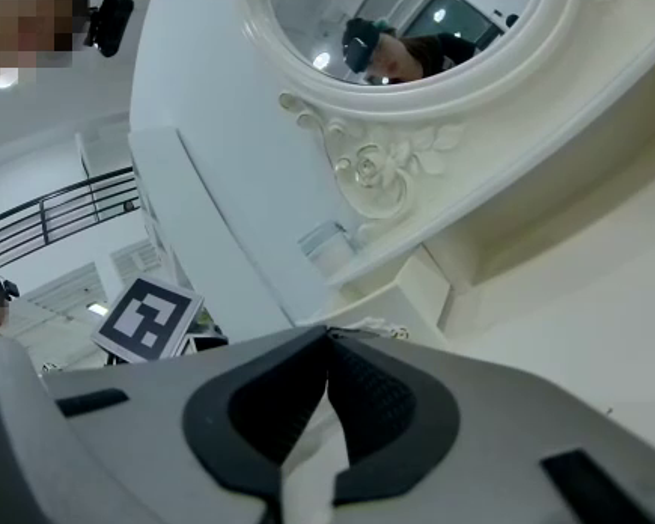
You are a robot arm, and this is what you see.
**From where this photo was taken, how far away is the surface at (241,187)? A rough figure will do.**
about 72 cm

**Camera-to-surface at (217,158) range? A rough figure will do.**
about 75 cm

**For the log: distance between the surface at (362,131) and the surface at (222,298)? A rough figure will do.**
about 78 cm

